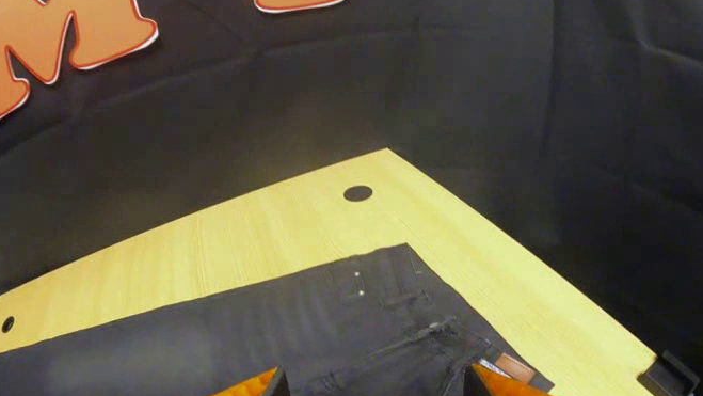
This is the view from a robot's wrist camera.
Question: Range to point (x=416, y=265), in cm? Format: JSON
Answer: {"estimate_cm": 45}

Question: Which sits further from the lens, point (x=500, y=341) or point (x=253, y=63)? Format: JSON
Answer: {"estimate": "point (x=253, y=63)"}

Question: Need depth of the pale wooden tabletop at (x=261, y=235) from the camera. Measure in cm. Format: JSON
Answer: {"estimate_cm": 55}

Question: Which of point (x=562, y=0) and point (x=639, y=367) is at the front, depth-wise? Format: JSON
Answer: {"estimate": "point (x=639, y=367)"}

